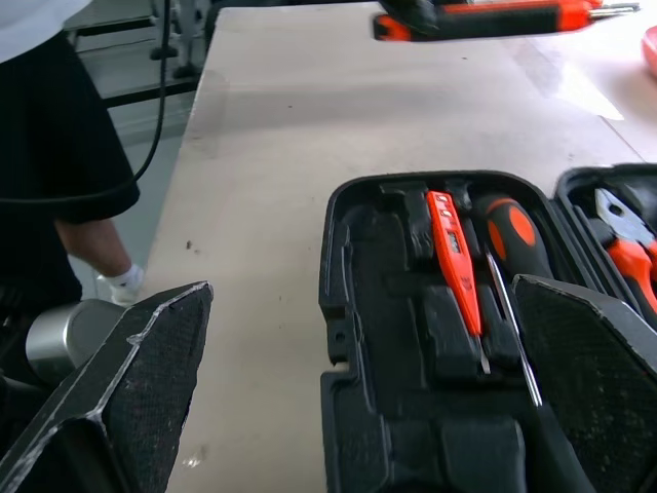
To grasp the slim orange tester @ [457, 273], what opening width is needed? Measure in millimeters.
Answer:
17 millimeters
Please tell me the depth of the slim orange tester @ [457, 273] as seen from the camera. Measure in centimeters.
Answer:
21.7 centimeters
